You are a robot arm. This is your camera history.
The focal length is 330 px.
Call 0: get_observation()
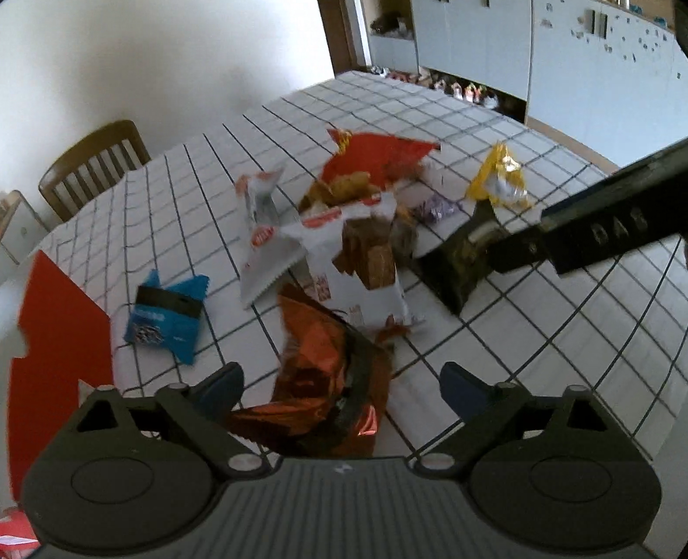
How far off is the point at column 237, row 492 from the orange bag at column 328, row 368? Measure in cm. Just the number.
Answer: 9
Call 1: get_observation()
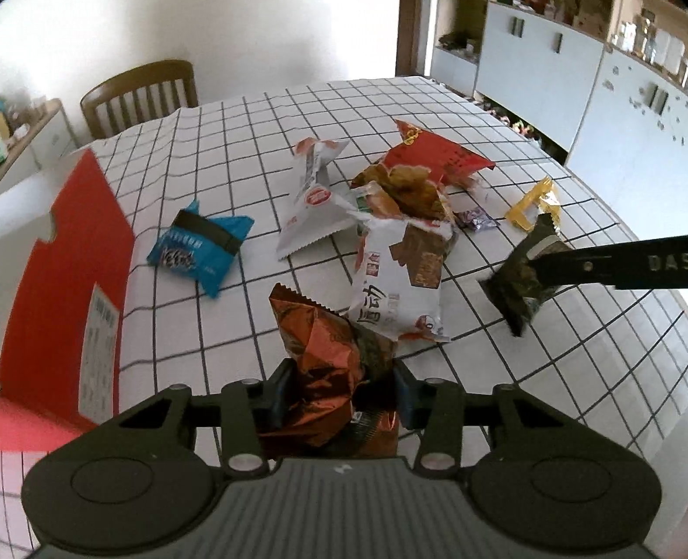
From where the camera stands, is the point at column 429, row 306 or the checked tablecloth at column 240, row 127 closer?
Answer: point at column 429, row 306
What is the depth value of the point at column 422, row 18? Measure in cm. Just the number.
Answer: 219
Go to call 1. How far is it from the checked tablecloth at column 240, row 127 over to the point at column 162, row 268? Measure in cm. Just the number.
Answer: 26
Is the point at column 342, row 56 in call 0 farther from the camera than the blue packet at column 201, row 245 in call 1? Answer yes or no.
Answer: yes
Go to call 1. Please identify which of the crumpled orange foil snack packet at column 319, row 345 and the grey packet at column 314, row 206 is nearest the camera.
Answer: crumpled orange foil snack packet
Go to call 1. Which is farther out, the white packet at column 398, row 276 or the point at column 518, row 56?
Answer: point at column 518, row 56
